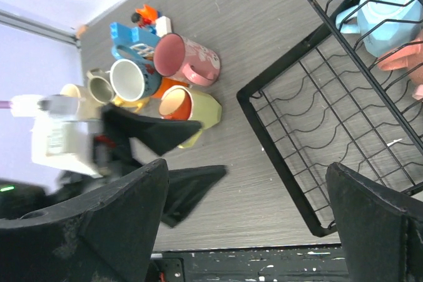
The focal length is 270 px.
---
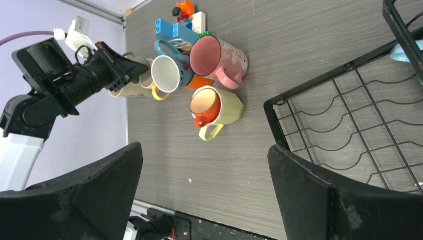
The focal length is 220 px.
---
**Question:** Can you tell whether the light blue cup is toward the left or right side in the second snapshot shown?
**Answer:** right

